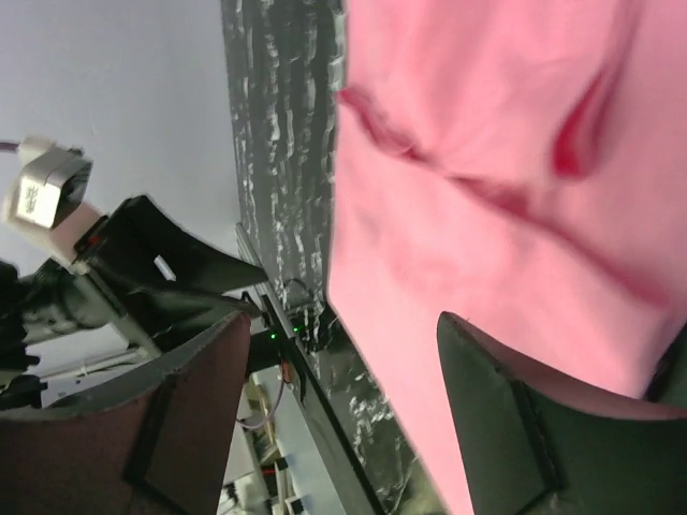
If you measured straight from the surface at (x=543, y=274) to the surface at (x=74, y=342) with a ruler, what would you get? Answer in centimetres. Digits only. 91
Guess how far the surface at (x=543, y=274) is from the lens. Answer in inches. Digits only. 7
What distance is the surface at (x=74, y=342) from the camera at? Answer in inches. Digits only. 32
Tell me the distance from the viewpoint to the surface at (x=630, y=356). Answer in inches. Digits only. 6
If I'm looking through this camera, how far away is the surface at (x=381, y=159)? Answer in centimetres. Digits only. 25
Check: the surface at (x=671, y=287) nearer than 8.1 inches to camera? yes
